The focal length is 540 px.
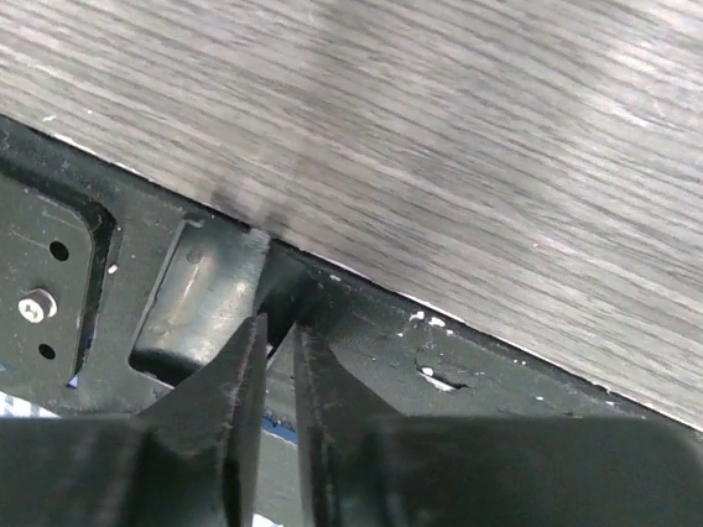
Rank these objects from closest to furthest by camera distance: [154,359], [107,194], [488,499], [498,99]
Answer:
1. [488,499]
2. [498,99]
3. [107,194]
4. [154,359]

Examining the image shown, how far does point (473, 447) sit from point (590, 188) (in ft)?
0.332

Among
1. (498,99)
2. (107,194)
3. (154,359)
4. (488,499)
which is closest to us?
(488,499)

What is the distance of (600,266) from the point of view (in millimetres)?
129

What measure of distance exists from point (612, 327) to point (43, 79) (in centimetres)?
15.4

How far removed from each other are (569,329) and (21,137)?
0.151 m

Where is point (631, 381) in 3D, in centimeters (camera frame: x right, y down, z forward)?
(7.0, 3.0, 14.2)

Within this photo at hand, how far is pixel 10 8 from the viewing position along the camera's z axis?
0.122 m

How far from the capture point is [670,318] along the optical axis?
132 mm

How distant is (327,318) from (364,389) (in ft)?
0.166

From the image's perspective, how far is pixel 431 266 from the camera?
136 millimetres

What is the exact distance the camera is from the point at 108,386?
6.68 inches

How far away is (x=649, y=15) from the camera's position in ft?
0.347

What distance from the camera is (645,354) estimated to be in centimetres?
13.8

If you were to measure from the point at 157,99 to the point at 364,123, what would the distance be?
5.1 centimetres

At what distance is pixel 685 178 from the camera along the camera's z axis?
0.118m

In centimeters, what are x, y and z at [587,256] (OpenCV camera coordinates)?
(5.3, -0.1, 12.9)

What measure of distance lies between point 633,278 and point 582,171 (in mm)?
29

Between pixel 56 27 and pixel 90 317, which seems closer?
pixel 56 27

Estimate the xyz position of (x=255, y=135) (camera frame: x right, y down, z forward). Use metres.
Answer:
(-0.023, -0.031, 0.127)

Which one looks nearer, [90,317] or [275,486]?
[90,317]

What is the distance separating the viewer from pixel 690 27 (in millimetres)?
106

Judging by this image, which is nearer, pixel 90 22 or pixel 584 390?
pixel 90 22
